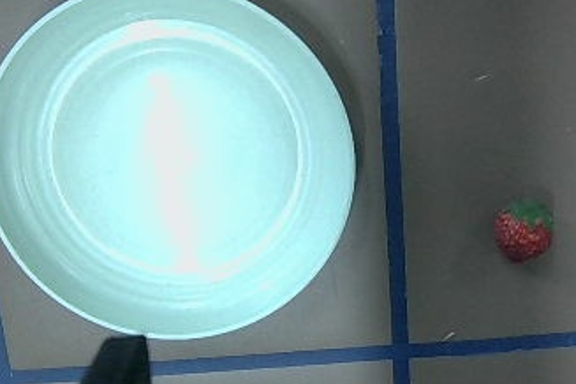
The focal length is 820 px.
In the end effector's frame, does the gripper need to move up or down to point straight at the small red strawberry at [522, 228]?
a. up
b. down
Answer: b
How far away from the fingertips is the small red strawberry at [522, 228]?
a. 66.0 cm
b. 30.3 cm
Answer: b
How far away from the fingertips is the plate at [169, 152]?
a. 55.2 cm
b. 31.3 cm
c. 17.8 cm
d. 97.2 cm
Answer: b
